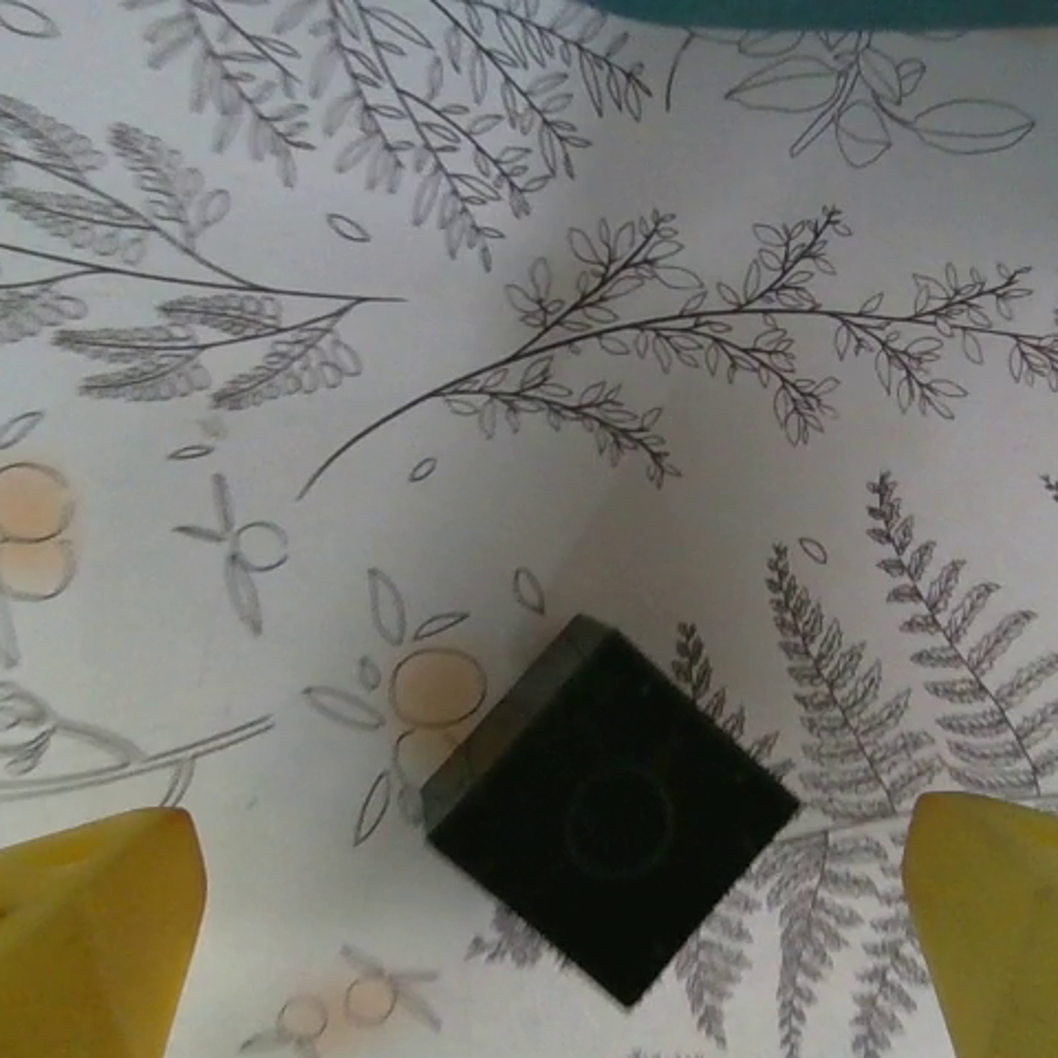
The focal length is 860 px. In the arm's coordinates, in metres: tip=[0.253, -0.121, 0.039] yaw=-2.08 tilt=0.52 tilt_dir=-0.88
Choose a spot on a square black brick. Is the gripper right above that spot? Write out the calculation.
Square black brick: at (596, 803)
Going straight down, the gripper lands at: (547, 836)
Offset right in the picture ~ 0.006 m
Offset up in the picture ~ 0.003 m
Picture right, in the arm's axes = (cos(yaw), sin(yaw)) = (cos(-2.08), sin(-2.08)) = (-0.487, -0.873)
Picture up, in the arm's axes = (-sin(yaw), cos(yaw)) = (0.873, -0.487)
Move = offset right * picture right + offset up * picture up = 0.006 * (-0.487, -0.873) + 0.003 * (0.873, -0.487) = (0.000, -0.007) m
New position = tip + move = (0.253, -0.121) + (0.000, -0.007) = (0.253, -0.128) m
Distance to move = sqrt(0.000**2 + (-0.007)**2) = 0.007 m
Lined up (within 0.02 m)? 0.007 < 0.02, so yes
